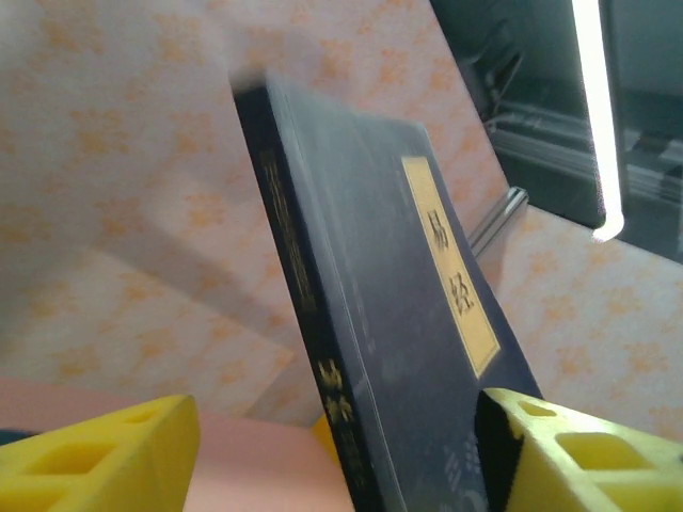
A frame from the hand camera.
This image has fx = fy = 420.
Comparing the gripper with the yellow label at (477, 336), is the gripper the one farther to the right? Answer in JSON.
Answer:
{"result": false}
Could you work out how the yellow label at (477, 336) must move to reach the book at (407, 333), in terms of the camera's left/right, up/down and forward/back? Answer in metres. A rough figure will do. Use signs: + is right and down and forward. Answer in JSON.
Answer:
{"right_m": -0.04, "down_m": -0.01, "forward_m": -0.05}
